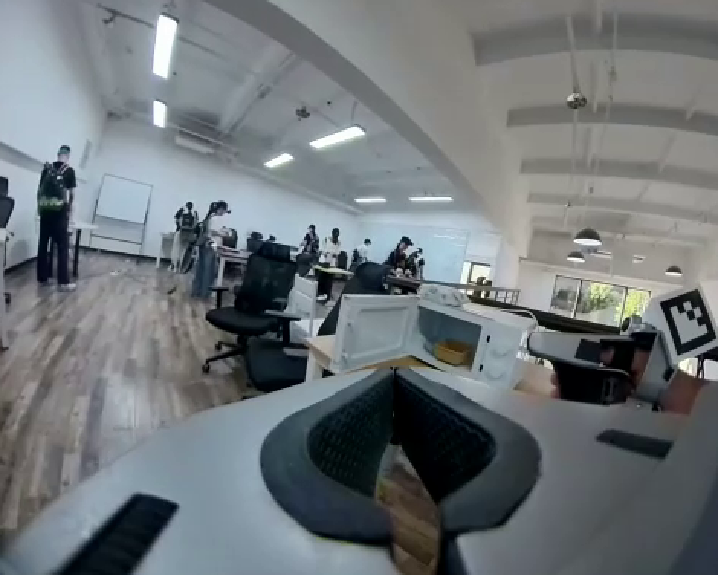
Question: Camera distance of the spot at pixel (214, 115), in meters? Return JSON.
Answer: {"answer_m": 3.523}

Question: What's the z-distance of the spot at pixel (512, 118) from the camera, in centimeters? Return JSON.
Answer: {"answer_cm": 243.5}

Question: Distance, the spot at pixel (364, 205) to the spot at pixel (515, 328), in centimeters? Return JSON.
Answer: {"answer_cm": 537.9}

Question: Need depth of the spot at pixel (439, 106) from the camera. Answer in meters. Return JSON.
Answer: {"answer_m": 1.537}

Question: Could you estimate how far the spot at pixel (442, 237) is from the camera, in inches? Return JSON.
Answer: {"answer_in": 198.8}

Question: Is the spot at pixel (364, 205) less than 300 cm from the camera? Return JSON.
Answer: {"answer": false}

